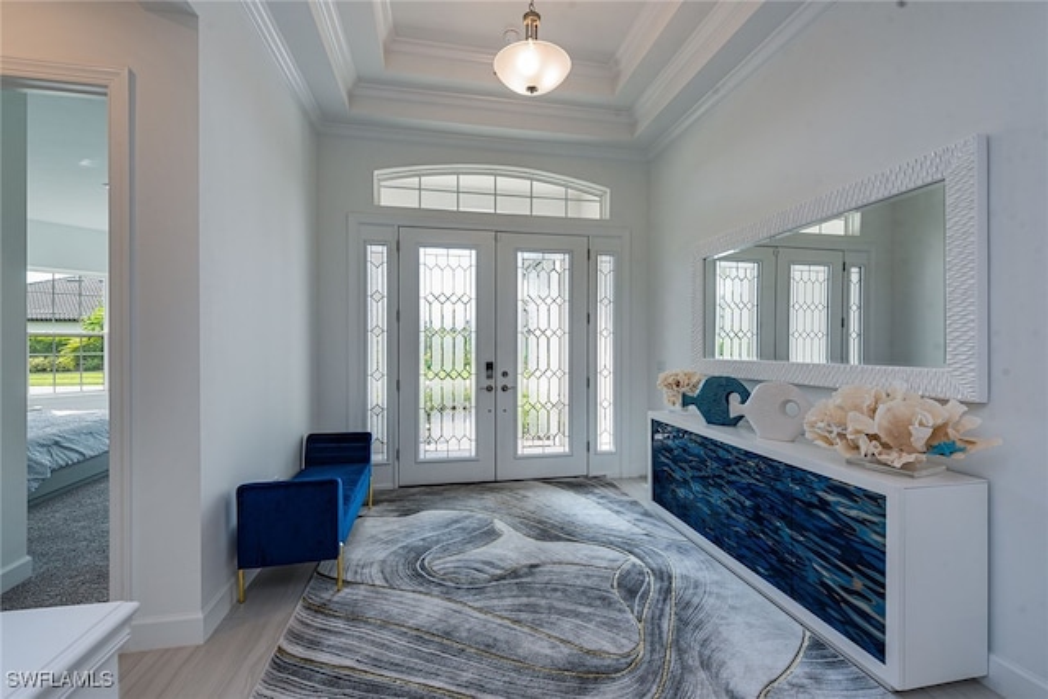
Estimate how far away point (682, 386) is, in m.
3.257
